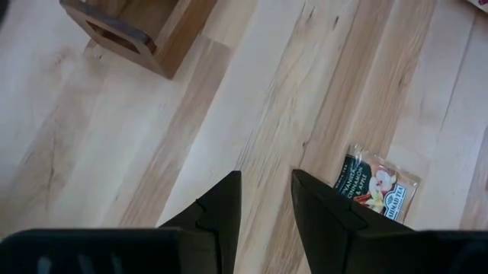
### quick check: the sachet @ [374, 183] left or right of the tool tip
Hmm, right.

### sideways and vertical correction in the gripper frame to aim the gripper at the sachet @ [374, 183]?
It's 0.109 metres right and 0.062 metres down.

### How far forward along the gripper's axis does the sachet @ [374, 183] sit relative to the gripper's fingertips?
0.105 metres forward.

